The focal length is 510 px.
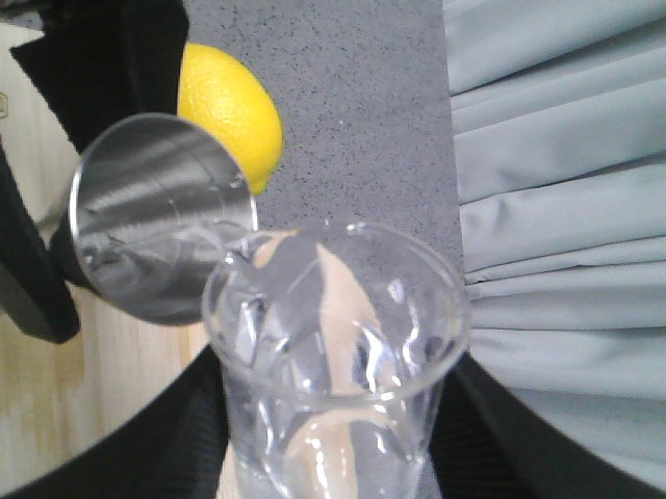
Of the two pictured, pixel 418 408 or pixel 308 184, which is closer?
pixel 418 408

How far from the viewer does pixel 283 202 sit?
1.240 ft

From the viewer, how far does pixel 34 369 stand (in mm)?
232

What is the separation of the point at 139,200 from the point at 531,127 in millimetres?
474

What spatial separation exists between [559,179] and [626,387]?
0.207 m

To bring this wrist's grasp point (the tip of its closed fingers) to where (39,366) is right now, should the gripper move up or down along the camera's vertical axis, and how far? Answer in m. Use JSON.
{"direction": "down", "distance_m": 0.026}

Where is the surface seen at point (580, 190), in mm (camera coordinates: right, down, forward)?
(237, -47, 501)

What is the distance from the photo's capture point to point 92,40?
0.123 meters

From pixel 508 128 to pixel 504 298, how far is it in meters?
0.181

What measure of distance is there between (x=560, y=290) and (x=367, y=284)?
0.454 m

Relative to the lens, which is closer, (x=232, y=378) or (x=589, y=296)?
(x=232, y=378)

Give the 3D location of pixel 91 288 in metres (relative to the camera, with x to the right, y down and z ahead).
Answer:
(-0.051, 0.010, 0.106)

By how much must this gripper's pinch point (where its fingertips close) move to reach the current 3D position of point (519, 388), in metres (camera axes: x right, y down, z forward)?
(0.192, 0.127, 0.425)

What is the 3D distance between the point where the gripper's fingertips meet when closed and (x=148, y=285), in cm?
5.0

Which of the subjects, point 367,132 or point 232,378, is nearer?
point 232,378

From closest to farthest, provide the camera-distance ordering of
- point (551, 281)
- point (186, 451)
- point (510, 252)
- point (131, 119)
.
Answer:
point (186, 451) → point (131, 119) → point (551, 281) → point (510, 252)

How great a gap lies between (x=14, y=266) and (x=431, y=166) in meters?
0.473

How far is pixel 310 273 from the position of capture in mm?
105

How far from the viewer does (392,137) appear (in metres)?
0.490

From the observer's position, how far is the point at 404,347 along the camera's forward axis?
3.79 inches

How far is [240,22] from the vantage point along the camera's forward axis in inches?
14.20

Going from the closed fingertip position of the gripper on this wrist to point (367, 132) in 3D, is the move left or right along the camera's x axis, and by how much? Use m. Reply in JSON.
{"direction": "right", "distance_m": 0.027}

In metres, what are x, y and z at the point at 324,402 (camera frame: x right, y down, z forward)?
(-0.002, 0.026, 0.081)

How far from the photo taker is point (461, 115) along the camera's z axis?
1.881 feet

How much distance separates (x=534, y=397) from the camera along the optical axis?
540mm

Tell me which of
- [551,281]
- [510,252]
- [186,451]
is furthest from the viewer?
[510,252]
